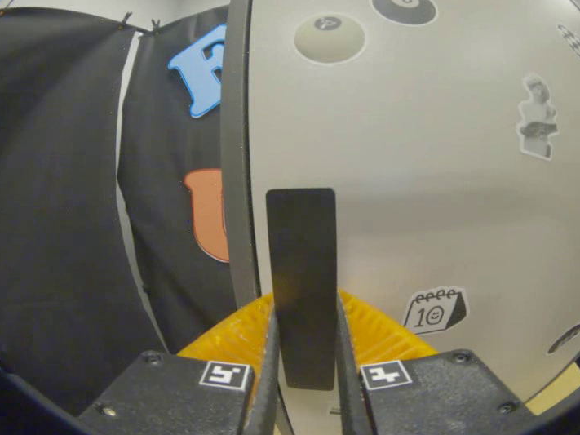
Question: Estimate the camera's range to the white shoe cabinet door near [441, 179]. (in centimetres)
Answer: 12.8 centimetres.

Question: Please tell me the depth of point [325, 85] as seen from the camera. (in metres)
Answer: 0.130 metres.

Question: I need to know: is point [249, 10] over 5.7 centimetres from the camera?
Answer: Yes.

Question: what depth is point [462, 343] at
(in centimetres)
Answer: 14.3 centimetres.

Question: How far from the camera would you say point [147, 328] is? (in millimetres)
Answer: 804 millimetres.

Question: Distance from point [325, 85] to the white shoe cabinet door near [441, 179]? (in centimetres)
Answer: 8.8 centimetres.

